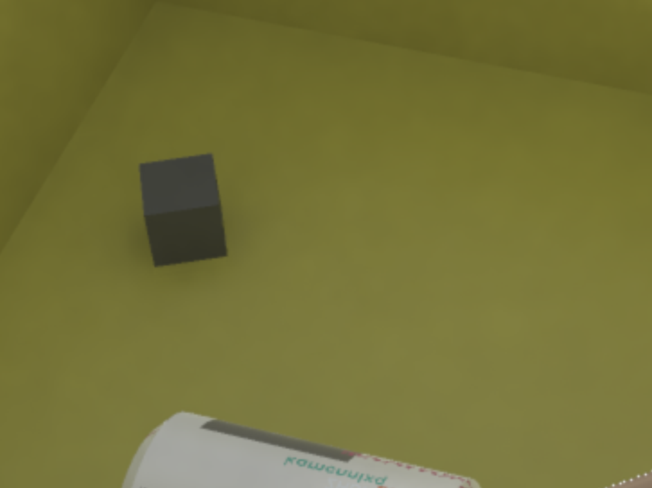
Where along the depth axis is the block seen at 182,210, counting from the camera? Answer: ~1.141 m.
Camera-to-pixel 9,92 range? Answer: ~1.154 m.
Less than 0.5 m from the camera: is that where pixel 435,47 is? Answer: No.
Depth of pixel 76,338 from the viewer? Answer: ~1.139 m.
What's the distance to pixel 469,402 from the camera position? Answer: ~1.095 m.
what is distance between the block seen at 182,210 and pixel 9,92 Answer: ~0.087 m.
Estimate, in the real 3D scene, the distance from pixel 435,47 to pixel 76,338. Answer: ~0.216 m.
